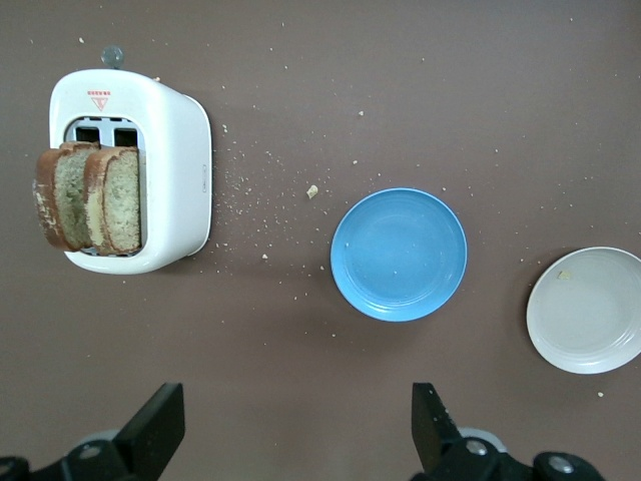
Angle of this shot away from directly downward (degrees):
9
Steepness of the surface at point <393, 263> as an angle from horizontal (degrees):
0
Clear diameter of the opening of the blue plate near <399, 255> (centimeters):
18.5
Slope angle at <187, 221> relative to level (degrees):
89
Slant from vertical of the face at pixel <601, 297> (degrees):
87
